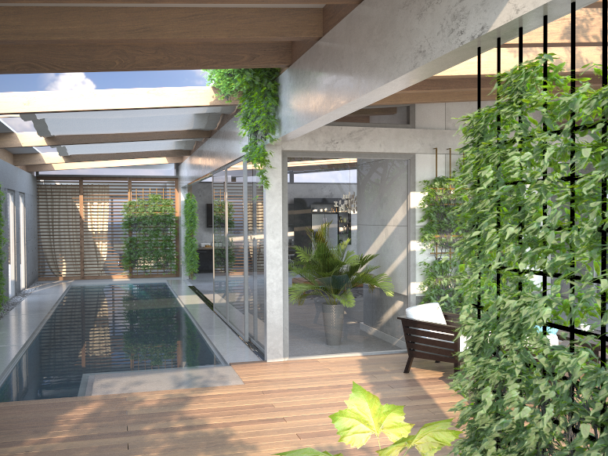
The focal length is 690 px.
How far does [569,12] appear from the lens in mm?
3028

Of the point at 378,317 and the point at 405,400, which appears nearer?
the point at 405,400

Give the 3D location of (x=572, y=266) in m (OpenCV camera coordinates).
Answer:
(1.13, 0.16, 2.90)

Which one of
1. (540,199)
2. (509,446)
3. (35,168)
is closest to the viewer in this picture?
(540,199)

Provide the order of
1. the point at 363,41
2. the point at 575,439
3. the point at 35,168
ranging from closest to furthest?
the point at 575,439
the point at 363,41
the point at 35,168

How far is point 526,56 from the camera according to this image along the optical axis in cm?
705

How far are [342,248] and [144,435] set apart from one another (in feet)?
12.9

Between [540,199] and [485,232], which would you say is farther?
[485,232]

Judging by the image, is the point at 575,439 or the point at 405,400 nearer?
the point at 575,439

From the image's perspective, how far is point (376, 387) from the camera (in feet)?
24.1

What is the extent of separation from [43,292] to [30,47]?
11742 millimetres

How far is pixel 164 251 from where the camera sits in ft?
70.5

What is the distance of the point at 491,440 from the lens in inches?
132

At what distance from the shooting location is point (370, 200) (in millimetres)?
9075

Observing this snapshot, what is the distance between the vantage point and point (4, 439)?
5.78m

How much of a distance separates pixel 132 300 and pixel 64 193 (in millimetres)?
6811

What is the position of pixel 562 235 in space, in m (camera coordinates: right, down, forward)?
(1.08, 0.03, 2.87)

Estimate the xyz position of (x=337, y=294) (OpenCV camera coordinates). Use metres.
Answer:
(0.43, 0.86, 8.98)

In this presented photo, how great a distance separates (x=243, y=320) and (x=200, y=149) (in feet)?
20.0

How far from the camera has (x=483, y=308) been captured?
11.6ft

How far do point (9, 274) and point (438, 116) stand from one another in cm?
1112

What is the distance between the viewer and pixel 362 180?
9.04 m

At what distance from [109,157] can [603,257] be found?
635 inches
